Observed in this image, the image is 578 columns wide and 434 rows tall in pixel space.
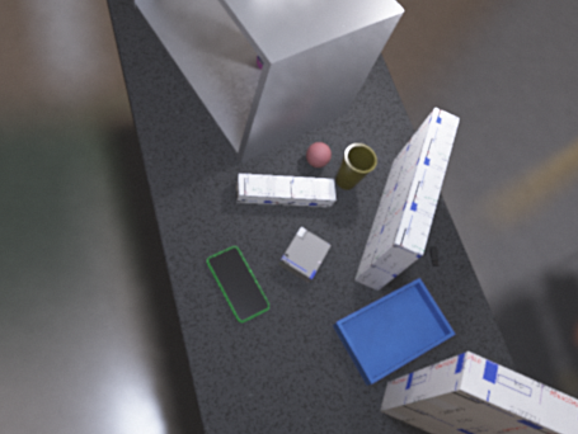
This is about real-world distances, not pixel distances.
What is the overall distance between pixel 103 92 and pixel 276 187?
109.3 centimetres

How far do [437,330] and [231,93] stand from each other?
2.189 ft

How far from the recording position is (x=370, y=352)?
1068 millimetres

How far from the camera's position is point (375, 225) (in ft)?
3.829

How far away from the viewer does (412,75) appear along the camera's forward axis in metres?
2.318

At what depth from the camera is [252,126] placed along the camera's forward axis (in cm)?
105.7

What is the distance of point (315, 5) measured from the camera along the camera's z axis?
97.7 cm

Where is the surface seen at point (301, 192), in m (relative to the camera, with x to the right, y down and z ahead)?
(0.026, -0.051, 1.144)

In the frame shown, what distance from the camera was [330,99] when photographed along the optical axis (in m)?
1.174

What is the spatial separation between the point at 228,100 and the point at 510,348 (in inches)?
51.61

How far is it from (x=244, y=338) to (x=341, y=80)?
0.541 m

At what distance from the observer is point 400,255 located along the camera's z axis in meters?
0.979

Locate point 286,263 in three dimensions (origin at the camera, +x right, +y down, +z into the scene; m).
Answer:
(-0.005, 0.090, 1.080)

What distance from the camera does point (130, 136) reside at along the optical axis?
1.895 metres

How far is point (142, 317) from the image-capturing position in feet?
5.406

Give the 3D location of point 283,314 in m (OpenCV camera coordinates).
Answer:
(-0.010, 0.187, 1.063)

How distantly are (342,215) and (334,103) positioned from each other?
0.242 metres
